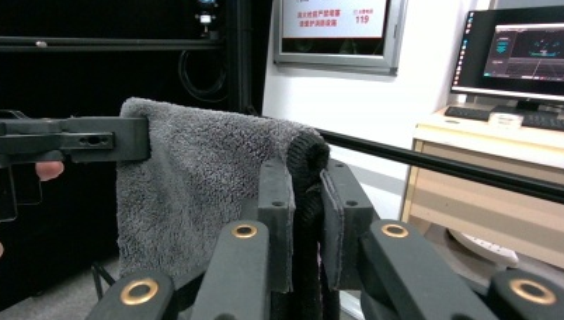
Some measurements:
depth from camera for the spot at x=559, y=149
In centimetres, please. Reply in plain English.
I'd estimate 94.4 cm.
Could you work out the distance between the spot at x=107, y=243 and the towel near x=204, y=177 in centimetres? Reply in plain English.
Looks like 144.9 cm.
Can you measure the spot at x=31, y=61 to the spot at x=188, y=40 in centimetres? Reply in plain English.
Approximately 51.3 cm.
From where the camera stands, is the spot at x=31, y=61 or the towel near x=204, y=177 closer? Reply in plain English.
That's the towel near x=204, y=177.
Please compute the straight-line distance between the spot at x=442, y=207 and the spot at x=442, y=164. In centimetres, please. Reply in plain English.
Roughly 43.5 cm.
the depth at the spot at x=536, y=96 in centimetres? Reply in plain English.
Looks like 123.6 cm.
